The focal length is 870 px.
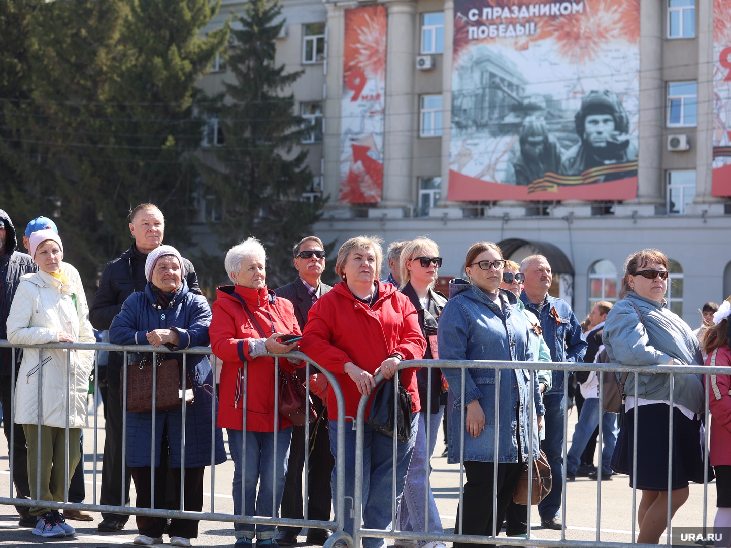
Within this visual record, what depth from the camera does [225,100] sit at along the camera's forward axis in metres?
40.5

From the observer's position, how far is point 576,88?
3158 centimetres

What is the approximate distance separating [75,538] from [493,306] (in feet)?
10.6

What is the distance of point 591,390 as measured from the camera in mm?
9453

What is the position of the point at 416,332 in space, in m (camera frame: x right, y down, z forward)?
(0.31, 0.36, 5.37)

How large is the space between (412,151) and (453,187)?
283cm

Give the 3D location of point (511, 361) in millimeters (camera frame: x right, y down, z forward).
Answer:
(842, 504, 5012)

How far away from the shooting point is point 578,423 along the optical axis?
30.3 feet

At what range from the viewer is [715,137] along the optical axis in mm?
30000

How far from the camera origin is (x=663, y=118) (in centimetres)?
3133

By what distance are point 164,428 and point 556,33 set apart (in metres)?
29.2

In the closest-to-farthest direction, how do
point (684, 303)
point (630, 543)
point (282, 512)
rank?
point (630, 543)
point (282, 512)
point (684, 303)

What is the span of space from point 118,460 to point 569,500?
4114 mm

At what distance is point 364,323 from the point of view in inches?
205

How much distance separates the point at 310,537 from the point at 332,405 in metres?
1.44

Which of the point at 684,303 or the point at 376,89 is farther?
the point at 376,89

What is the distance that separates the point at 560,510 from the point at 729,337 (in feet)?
8.21

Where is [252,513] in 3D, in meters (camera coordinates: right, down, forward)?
(-0.72, 1.52, 5.52)

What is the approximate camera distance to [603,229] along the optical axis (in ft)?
105

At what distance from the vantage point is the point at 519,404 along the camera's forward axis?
5141 mm

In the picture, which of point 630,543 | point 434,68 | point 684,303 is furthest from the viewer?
point 434,68

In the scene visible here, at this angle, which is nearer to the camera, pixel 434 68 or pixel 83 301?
pixel 83 301
